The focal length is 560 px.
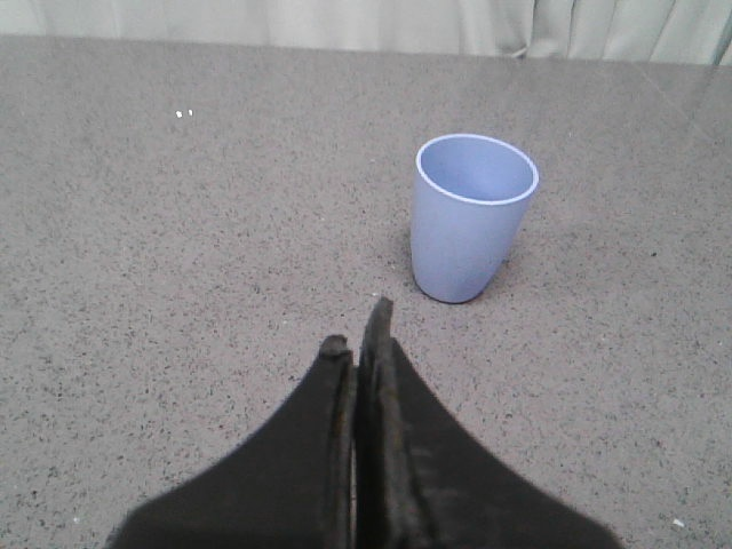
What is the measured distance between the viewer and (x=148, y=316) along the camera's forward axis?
0.384m

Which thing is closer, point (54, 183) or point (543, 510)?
point (543, 510)

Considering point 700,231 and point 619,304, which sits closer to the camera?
point 619,304

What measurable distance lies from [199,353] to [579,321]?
0.267 m

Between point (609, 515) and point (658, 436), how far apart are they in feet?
0.221

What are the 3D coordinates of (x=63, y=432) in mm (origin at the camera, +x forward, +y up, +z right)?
(319, -104, -171)

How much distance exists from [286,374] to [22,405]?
0.152 m

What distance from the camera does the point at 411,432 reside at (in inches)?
3.17

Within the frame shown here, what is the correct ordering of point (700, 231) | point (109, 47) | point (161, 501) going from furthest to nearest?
point (109, 47)
point (700, 231)
point (161, 501)

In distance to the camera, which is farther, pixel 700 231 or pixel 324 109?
pixel 324 109

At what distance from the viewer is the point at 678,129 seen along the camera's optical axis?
2.092 feet

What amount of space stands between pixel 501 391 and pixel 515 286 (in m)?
0.099

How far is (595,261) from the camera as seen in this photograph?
0.460m

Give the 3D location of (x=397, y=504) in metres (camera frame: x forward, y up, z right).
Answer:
(0.068, -0.031, 0.004)

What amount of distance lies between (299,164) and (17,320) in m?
0.263

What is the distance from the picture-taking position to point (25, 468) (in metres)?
0.303

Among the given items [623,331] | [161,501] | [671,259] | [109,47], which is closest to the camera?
[161,501]

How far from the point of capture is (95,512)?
28.9 cm

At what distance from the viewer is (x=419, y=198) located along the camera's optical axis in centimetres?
36.1

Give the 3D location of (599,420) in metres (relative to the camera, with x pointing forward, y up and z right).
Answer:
(0.351, -0.106, 0.145)

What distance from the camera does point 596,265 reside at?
1.498ft

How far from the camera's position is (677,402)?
36.5 cm

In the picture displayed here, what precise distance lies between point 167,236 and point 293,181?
0.124 metres
